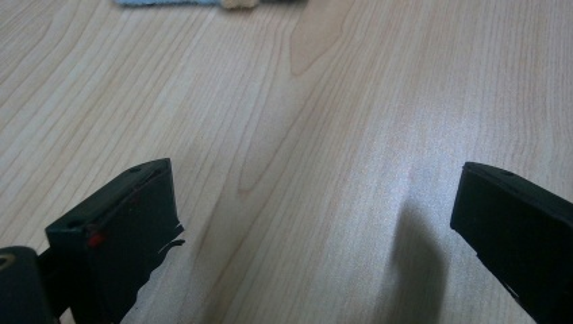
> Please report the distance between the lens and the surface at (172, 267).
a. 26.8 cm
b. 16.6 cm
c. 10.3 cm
c. 10.3 cm
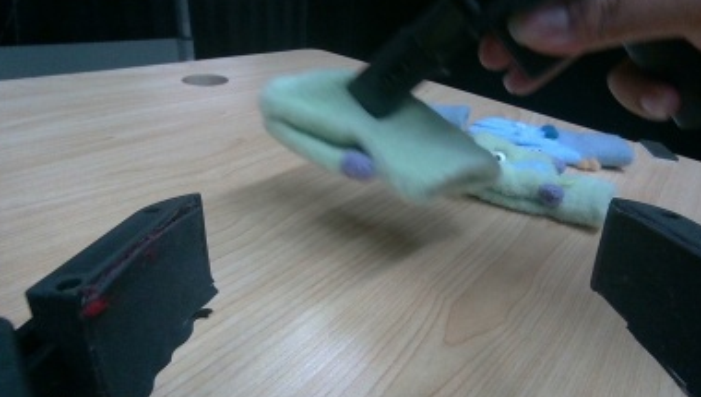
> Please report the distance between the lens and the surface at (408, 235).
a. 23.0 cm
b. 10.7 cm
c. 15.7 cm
a. 23.0 cm
